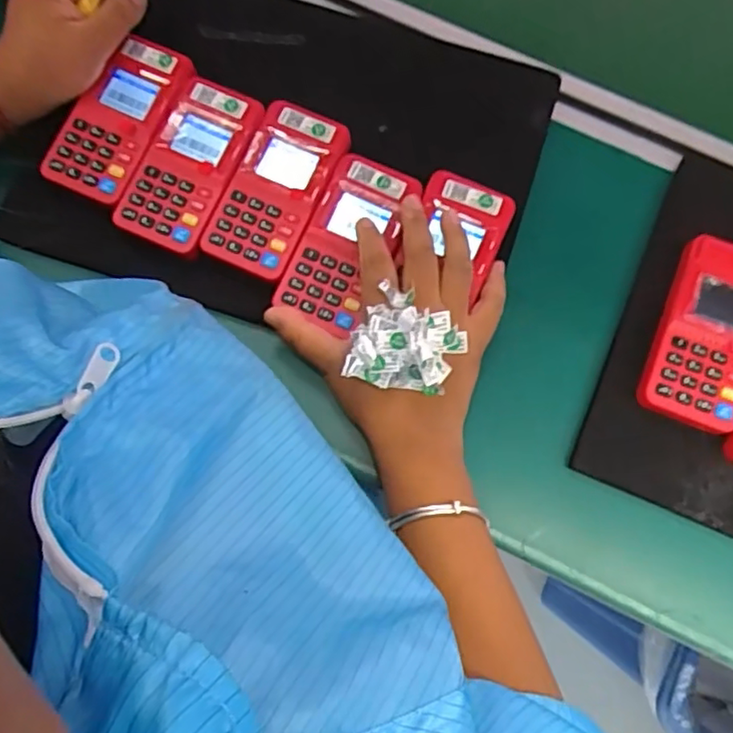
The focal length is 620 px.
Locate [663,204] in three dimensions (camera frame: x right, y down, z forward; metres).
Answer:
(0.211, -0.115, 0.440)

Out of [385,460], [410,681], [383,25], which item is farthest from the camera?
[383,25]

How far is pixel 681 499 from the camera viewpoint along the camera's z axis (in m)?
0.396

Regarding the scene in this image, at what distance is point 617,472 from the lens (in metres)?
0.401

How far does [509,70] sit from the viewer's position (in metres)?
0.461

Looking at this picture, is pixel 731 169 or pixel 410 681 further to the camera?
pixel 731 169

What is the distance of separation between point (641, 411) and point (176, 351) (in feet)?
0.969

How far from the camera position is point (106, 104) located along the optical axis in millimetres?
434

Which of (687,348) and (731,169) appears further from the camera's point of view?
(731,169)

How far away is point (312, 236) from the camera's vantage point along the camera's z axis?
1.340 ft

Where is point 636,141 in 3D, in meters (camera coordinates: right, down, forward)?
(0.200, -0.166, 0.458)

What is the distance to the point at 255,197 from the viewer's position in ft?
1.368

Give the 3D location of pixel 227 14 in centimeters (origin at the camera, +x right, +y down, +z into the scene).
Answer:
(-10.6, -27.0, 47.5)

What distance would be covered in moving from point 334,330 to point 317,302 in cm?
2.2

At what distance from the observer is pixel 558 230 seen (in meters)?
0.446

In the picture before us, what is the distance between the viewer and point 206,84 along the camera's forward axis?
42.8 centimetres

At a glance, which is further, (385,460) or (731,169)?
(731,169)

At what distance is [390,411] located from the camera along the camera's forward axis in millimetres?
377

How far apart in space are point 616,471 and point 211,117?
14.24 inches

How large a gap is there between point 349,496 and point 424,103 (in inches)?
13.65

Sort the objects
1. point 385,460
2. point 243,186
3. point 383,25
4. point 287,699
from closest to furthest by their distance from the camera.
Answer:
point 287,699
point 385,460
point 243,186
point 383,25

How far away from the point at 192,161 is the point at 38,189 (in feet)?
0.347

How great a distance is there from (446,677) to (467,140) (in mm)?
431
